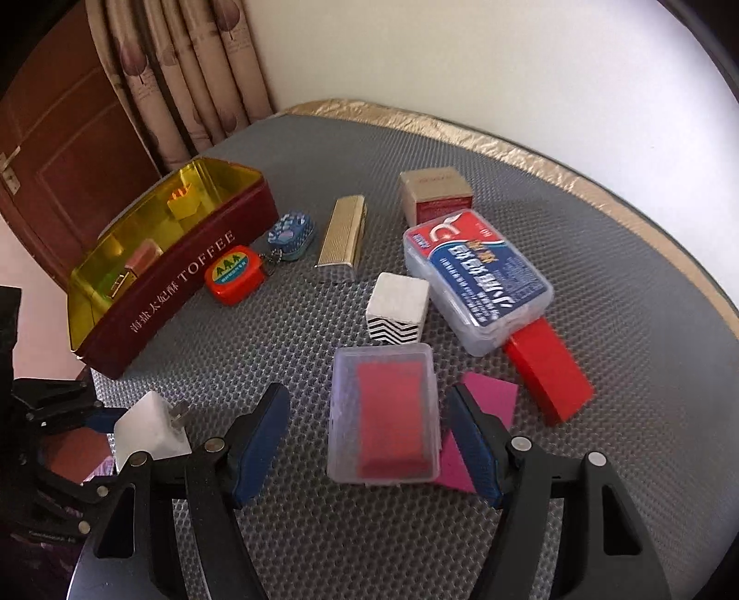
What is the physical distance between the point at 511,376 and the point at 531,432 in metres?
0.04

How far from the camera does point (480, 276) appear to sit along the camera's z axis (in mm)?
155

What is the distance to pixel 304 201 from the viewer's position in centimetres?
28.8

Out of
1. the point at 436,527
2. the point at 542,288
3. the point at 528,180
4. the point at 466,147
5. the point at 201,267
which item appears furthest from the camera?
the point at 466,147

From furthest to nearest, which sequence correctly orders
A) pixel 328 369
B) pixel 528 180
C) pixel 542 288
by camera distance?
pixel 528 180, pixel 328 369, pixel 542 288

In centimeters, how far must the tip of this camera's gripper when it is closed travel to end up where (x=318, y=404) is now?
5.0

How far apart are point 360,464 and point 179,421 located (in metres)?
0.13

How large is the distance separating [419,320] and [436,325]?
0.03m

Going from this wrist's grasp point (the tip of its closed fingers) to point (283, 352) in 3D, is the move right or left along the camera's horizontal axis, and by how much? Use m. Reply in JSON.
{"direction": "left", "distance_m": 0.060}

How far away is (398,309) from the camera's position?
0.506ft

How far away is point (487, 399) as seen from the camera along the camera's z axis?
135 mm

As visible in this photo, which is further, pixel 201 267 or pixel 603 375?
pixel 201 267

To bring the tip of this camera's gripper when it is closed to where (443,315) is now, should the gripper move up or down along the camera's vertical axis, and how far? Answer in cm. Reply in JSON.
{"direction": "up", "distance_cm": 3.5}

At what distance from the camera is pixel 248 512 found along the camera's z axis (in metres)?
0.13

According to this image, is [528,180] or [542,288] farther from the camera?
[528,180]

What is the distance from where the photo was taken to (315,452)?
148 millimetres

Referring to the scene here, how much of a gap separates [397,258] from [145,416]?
0.21 m

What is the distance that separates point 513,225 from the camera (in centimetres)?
23.6

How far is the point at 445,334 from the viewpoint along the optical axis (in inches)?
6.91

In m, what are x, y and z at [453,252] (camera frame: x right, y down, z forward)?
(0.052, -0.037, 0.168)

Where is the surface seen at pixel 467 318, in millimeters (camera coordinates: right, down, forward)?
(53, 3, 148)

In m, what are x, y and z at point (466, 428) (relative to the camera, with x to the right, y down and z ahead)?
(0.033, 0.040, 0.088)

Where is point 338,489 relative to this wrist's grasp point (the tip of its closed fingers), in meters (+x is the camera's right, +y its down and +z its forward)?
(-0.018, 0.060, 0.004)

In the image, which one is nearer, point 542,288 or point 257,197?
point 542,288

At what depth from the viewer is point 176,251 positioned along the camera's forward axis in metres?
0.18

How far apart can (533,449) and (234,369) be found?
0.613ft
